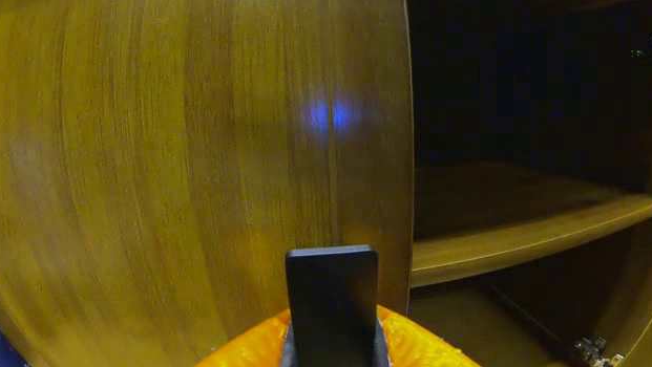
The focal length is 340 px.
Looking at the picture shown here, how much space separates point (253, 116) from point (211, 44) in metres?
0.037

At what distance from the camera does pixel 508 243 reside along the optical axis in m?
0.159

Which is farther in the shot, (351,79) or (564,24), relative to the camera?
(564,24)

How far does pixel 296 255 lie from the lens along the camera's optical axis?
108mm

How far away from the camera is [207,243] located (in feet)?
0.443

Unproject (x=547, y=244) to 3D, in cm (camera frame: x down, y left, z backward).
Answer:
(4.2, -12.3, -15.6)

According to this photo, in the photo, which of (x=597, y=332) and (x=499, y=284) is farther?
(x=499, y=284)

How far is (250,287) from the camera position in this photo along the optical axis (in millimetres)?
144

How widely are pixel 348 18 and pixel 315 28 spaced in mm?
14

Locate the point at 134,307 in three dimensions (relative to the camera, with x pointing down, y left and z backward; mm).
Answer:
(72, 95, -137)

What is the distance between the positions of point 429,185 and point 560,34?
0.253 metres

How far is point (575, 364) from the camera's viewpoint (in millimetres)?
272

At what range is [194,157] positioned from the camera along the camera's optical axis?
4.90 inches

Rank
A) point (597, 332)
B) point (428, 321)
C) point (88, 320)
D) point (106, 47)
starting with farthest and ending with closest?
1. point (428, 321)
2. point (597, 332)
3. point (88, 320)
4. point (106, 47)

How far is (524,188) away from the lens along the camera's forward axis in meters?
0.255

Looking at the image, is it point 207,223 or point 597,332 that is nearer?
point 207,223

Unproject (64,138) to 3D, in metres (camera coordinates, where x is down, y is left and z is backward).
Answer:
(-0.019, 0.112, -0.110)

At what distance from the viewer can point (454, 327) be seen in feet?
1.404

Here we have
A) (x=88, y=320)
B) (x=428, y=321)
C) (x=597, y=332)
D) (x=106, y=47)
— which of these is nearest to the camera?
(x=106, y=47)

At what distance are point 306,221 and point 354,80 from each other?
2.73 inches

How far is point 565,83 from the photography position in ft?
0.945

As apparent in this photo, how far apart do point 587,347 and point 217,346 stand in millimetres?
401

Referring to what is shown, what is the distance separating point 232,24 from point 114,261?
0.127 meters
